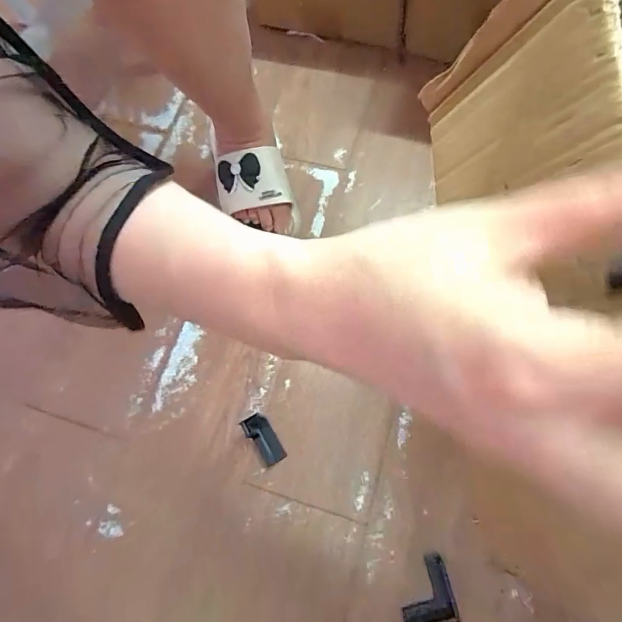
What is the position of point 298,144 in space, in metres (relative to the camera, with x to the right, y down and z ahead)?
(-0.019, -0.266, 0.640)

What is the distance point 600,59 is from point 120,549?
1.996ft

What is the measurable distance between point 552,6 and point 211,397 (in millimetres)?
499

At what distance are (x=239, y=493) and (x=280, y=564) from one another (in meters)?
0.088

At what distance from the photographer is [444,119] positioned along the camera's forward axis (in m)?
0.284

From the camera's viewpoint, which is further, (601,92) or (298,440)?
(298,440)

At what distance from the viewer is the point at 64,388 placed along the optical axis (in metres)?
0.551

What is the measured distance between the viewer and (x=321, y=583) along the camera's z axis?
45.5 centimetres

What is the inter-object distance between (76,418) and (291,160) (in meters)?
0.470

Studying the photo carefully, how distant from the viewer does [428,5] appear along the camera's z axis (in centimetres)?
60.4

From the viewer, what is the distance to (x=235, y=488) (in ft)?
1.630

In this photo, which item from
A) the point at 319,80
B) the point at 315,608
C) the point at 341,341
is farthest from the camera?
the point at 319,80

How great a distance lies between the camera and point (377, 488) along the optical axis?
48.0 centimetres

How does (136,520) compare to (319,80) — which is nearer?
(136,520)

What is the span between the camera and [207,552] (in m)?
0.482

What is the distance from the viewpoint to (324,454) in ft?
1.647

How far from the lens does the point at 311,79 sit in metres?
0.674

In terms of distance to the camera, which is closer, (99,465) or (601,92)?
(601,92)

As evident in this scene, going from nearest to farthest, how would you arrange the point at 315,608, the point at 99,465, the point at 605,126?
1. the point at 605,126
2. the point at 315,608
3. the point at 99,465

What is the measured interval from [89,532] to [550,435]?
0.554m

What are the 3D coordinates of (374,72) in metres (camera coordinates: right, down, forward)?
(0.106, -0.399, 0.659)

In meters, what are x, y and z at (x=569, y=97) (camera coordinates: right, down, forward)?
(0.132, -0.108, 0.199)
